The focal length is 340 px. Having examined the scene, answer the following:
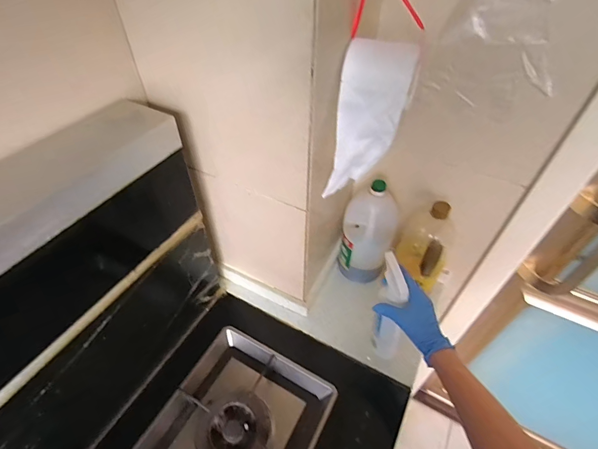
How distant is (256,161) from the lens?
566mm

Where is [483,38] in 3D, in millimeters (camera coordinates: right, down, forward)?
(290, -293, 528)

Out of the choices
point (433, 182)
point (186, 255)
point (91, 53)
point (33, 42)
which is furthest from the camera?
point (433, 182)

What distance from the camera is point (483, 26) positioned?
51.4 cm

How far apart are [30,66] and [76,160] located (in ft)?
0.519

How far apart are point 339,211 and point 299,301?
0.775 ft

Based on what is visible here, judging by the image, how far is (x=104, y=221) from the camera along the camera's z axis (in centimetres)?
93.2

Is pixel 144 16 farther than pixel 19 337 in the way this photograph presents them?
No

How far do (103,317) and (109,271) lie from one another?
464mm

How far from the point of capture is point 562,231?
724mm

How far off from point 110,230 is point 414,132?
0.839 m

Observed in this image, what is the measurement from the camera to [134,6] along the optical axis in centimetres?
48.0

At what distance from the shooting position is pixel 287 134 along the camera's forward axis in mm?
498

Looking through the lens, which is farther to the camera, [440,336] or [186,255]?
[186,255]

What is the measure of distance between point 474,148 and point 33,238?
730mm

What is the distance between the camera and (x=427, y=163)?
0.765m

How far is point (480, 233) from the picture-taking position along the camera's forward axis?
0.792 m

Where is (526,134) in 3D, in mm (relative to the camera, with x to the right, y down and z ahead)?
(408, -162, 602)

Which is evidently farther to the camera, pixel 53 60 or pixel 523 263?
pixel 523 263

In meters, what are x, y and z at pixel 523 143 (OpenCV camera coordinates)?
(0.411, -0.148, 0.613)

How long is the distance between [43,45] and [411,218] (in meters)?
0.744

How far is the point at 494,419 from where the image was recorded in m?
0.449

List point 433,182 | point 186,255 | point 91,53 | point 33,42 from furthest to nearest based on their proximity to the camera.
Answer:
point 433,182 → point 186,255 → point 91,53 → point 33,42
